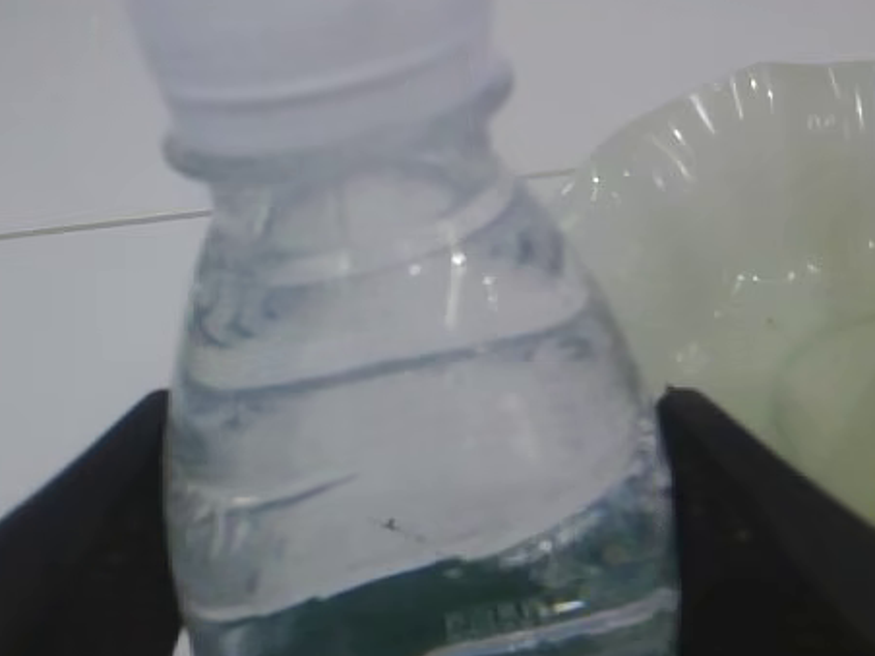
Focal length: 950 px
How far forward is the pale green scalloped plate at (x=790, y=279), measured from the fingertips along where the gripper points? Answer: 16.5 cm
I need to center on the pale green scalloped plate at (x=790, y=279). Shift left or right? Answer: right
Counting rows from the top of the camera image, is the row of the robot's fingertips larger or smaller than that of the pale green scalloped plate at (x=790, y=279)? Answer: larger
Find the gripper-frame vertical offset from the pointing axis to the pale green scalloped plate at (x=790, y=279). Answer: down by 5.3 cm
